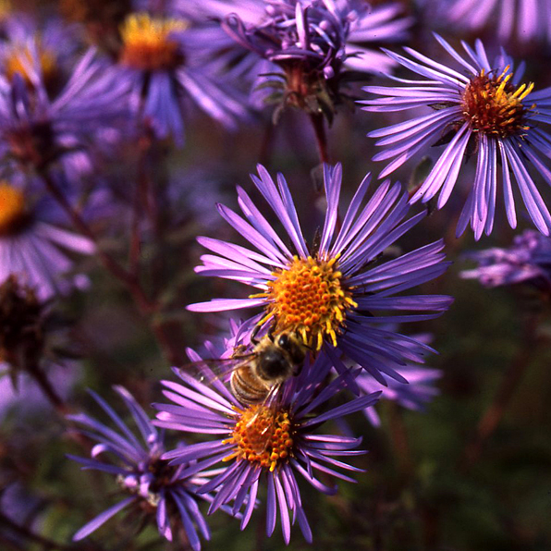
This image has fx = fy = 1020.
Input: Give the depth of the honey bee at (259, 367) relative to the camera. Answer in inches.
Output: 5.1
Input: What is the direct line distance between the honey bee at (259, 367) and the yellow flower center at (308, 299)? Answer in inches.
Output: 0.5
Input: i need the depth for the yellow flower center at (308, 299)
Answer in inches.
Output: 5.3
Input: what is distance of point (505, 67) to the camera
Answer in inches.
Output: 5.6
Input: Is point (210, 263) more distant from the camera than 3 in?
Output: Yep
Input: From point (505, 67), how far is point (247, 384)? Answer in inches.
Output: 2.3
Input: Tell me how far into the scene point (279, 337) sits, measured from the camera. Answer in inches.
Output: 5.1
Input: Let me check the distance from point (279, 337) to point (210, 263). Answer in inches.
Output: 0.5
